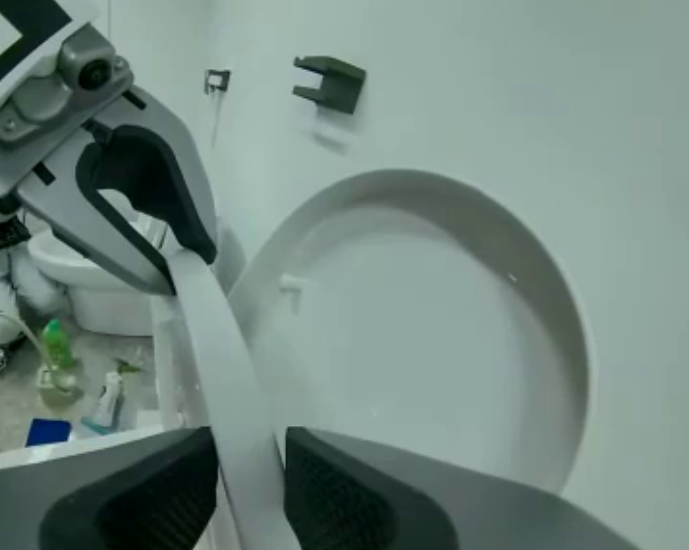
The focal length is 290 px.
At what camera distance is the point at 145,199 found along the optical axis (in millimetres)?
160

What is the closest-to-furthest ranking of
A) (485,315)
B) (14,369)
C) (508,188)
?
1. (485,315)
2. (508,188)
3. (14,369)

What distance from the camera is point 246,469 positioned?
8.9 cm

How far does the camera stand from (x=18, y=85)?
0.210 feet

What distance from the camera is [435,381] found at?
210 millimetres

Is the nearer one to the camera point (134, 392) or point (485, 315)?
point (485, 315)

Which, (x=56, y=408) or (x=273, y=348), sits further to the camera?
(x=56, y=408)

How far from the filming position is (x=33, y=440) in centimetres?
48.2

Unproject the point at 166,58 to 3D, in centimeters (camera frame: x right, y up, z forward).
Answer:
(-131.8, 183.7, 180.2)

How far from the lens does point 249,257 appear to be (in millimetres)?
1072

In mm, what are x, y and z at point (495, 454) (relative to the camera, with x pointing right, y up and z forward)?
(102, -110, 169)

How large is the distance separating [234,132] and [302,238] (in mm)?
1216

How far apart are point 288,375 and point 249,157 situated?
1.013 metres

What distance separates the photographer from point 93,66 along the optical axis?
86 millimetres

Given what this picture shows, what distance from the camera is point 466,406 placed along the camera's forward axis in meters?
0.191

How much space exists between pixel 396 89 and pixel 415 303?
48.1cm

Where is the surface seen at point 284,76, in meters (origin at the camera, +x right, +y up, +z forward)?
(-0.162, 0.662, 0.863)

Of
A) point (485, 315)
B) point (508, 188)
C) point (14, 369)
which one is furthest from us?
point (14, 369)

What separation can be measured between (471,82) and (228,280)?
1.154 m

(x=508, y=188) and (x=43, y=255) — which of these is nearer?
(x=508, y=188)

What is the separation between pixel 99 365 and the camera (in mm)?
809

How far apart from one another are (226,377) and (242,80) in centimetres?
148.1

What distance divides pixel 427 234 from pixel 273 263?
0.173 metres
